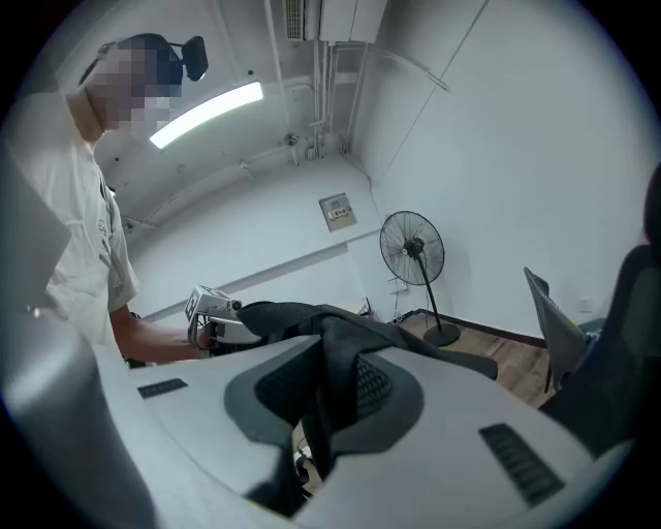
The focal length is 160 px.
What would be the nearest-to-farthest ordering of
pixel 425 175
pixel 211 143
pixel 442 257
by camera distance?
pixel 442 257 < pixel 425 175 < pixel 211 143

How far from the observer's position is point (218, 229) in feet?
7.23

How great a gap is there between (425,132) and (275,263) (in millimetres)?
2389

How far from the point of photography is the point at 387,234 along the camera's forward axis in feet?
5.46

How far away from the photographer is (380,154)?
1829 mm

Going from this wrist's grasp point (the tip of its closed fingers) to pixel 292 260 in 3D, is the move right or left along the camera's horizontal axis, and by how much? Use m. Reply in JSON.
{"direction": "left", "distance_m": 0.569}

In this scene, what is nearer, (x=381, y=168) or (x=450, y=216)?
(x=450, y=216)

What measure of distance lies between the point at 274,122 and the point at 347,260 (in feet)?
7.50

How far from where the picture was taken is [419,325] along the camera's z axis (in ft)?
6.05

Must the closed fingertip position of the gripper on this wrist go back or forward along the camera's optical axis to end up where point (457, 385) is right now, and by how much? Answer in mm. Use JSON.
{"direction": "back", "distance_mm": 52}

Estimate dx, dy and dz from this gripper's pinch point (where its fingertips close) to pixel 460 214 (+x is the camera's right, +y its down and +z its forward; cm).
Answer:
(113.5, -46.2, 101.0)

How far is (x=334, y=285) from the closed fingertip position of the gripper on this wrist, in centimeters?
222.9

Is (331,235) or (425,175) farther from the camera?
(331,235)

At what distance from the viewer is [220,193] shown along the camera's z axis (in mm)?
2256

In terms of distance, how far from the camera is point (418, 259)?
1480 millimetres

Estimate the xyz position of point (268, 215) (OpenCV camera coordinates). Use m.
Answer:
(-0.993, -0.709, 2.284)

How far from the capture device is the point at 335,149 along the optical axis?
7.906 feet

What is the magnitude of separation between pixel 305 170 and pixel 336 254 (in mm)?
1514

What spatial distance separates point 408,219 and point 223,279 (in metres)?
2.62

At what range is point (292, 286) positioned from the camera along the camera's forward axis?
227.1cm

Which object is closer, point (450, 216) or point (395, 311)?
point (450, 216)

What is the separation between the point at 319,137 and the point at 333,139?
0.876ft

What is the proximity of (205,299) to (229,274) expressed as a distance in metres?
2.38

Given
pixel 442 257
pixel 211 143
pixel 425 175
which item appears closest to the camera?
pixel 442 257

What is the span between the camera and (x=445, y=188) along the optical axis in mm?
1159

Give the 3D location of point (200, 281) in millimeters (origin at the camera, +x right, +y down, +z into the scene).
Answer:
(-2139, 338, 2104)

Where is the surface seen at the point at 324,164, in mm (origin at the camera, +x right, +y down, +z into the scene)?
(-120, -1656, 2442)
